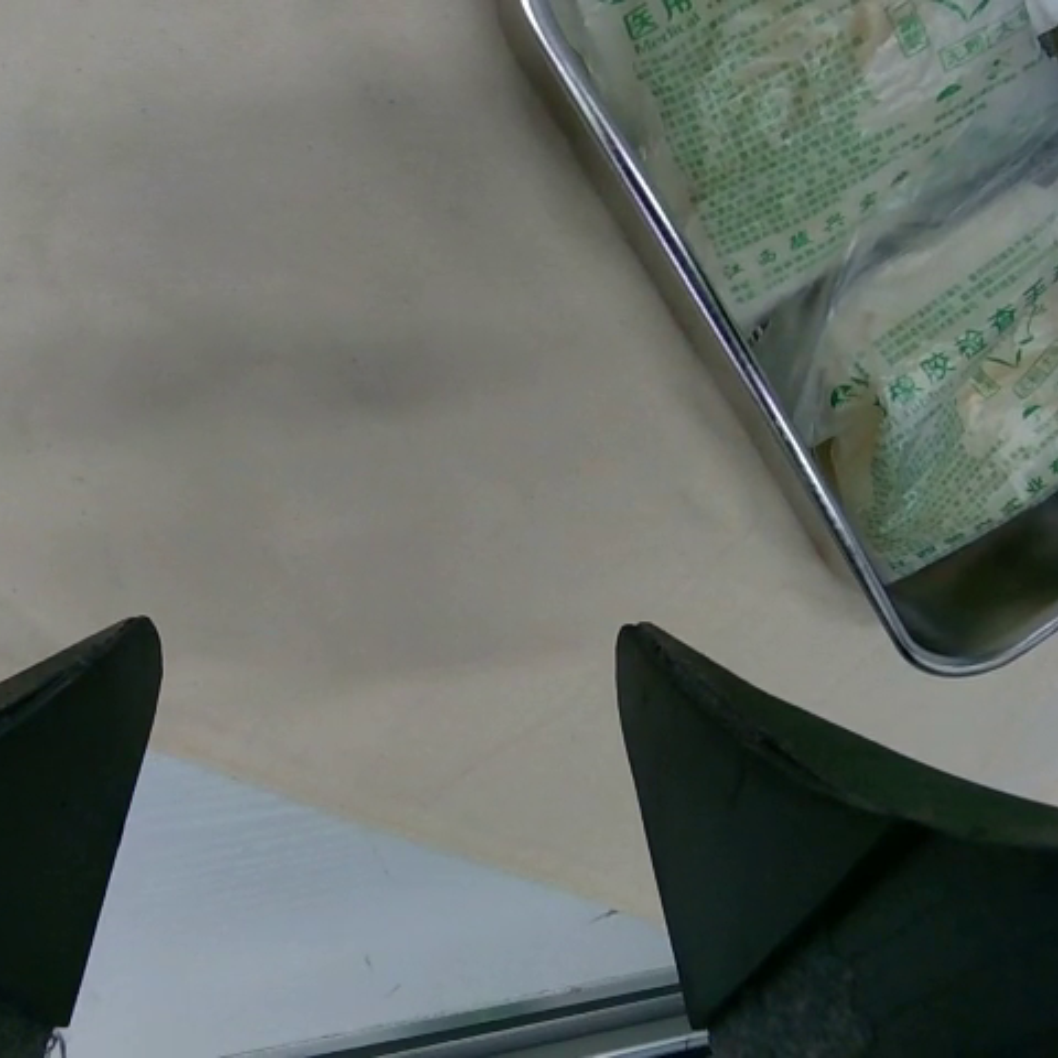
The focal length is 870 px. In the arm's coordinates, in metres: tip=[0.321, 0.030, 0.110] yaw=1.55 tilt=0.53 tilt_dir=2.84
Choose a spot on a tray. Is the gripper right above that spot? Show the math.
Tray: at (1003, 594)
Where the gripper would land: (351, 472)
Error right in the image ≈ 0.184 m
Error up in the image ≈ -0.035 m
Image right, in the arm's axes = (cos(yaw), sin(yaw)) = (cos(1.55), sin(1.55)) = (0.021, 1.000)
Image up, in the arm's axes = (-sin(yaw), cos(yaw)) = (-1.000, 0.021)
Move = error right · image right + error up · image up = 0.184 · (0.021, 1.000) + (-0.035) · (-1.000, 0.021) = (0.039, 0.183) m
Goal = tip + move = (0.321, 0.030) + (0.039, 0.183) = (0.360, 0.213) m
Length of the move = √(0.039² + 0.183²) = 0.187 m
Lined up (within 0.02 m)? 0.187 ≥ 0.02, so no
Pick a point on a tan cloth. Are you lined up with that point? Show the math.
Tan cloth: at (234, 320)
Where the gripper would land: (351, 472)
Error right in the image ≈ -0.028 m
Error up in the image ≈ 0.040 m
Image right, in the arm's axes = (cos(yaw), sin(yaw)) = (cos(1.55), sin(1.55)) = (0.021, 1.000)
Image up, in the arm's axes = (-sin(yaw), cos(yaw)) = (-1.000, 0.021)
Move = error right · image right + error up · image up = -0.028 · (0.021, 1.000) + 0.040 · (-1.000, 0.021) = (-0.041, -0.027) m
Goal = tip + move = (0.321, 0.030) + (-0.041, -0.027) = (0.280, 0.003) m
Length of the move = √((-0.041)² + (-0.027)²) = 0.049 m
Lined up (within 0.02 m)? 0.049 ≥ 0.02, so no
